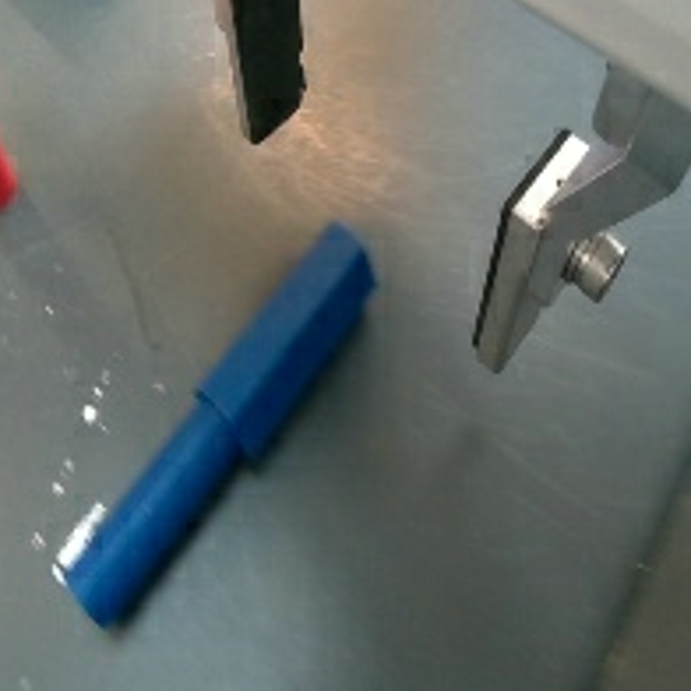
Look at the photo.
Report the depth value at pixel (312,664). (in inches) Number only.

5.3

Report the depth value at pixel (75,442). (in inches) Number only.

6.2

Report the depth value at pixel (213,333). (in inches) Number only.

6.7

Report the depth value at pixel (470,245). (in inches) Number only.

7.3

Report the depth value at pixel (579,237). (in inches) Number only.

4.1

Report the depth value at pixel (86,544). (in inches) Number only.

5.2

